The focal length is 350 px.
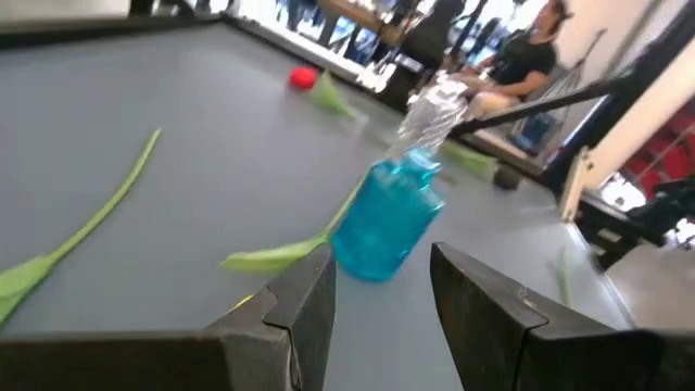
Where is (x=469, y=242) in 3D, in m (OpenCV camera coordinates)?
(0.142, 0.052, 0.419)

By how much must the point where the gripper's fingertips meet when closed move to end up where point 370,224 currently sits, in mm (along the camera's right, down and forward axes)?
(5, 1, 164)

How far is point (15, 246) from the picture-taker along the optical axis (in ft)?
0.644

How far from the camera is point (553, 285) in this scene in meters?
0.422

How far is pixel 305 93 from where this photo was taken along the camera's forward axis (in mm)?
571

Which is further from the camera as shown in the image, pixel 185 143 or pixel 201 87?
pixel 201 87

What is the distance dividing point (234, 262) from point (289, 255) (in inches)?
1.61

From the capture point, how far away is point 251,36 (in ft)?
2.235

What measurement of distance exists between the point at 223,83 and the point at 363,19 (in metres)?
1.495

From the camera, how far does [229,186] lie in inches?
12.47

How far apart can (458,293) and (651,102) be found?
193.96 inches

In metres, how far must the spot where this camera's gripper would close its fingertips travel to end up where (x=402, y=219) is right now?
0.159

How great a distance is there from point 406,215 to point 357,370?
0.367 ft

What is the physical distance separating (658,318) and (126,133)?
3.144 metres

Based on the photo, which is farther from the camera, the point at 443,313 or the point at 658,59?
the point at 658,59

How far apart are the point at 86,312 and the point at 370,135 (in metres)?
0.434

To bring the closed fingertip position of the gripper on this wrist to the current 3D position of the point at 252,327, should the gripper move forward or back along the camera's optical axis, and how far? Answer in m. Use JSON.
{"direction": "back", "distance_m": 0.051}

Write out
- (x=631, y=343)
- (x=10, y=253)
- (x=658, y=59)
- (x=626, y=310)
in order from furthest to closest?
1. (x=658, y=59)
2. (x=626, y=310)
3. (x=10, y=253)
4. (x=631, y=343)

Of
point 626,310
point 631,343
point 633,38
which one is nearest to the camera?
point 631,343

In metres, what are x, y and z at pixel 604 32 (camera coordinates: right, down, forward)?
(2.731, -1.798, 3.748)

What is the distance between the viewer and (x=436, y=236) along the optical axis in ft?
1.309

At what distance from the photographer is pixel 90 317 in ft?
0.604

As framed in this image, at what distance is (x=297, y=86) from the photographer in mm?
562

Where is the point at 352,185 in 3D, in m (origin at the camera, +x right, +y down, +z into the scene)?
(0.002, -0.016, 0.409)

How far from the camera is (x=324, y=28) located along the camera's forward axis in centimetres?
188.4

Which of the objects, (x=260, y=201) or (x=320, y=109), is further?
(x=320, y=109)

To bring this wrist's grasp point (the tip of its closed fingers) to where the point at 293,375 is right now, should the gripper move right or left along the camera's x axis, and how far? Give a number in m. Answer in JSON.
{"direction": "left", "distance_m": 0.020}
